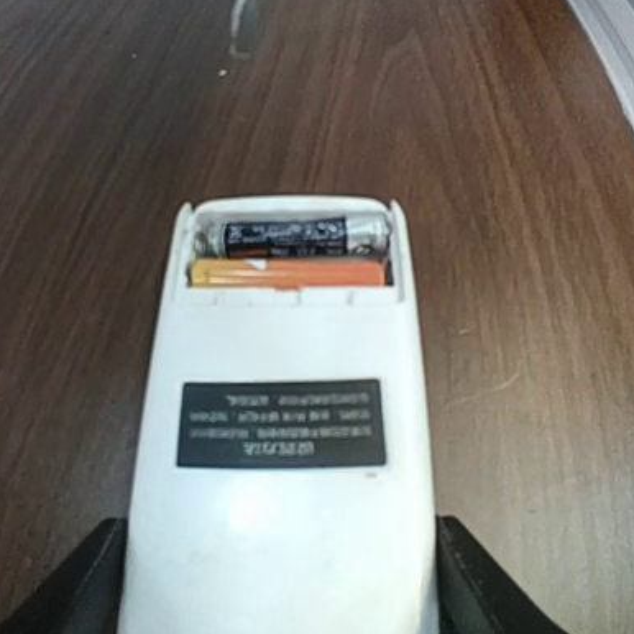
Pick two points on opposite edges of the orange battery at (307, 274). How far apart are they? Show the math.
Physical size ≈ 4.1 cm
Endpoints: (191, 274), (385, 274)
Size in the image = 385 - 191 = 194 px
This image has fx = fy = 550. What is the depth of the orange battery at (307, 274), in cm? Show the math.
Distance from the camera = focal length · physical size / size in the image = 550 · 4.1 / 194 = 11.6 cm
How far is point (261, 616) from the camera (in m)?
0.074
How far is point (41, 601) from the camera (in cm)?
6.3
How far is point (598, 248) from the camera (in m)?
0.136
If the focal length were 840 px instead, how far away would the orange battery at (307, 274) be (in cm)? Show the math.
Distance from the camera = focal length · physical size / size in the image = 840 · 4.1 / 194 = 17.8 cm
